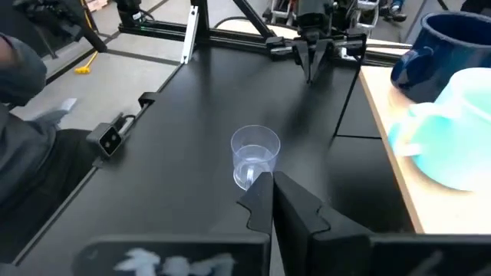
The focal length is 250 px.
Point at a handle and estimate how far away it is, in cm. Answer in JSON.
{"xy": [410, 73], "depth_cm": 30.2}
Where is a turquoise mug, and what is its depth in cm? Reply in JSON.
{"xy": [446, 125], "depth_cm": 20.7}
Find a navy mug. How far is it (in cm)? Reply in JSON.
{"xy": [450, 49], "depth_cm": 26.8}
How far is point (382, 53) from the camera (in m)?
0.691
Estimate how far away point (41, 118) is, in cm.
83.9
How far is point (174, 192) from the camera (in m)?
0.419
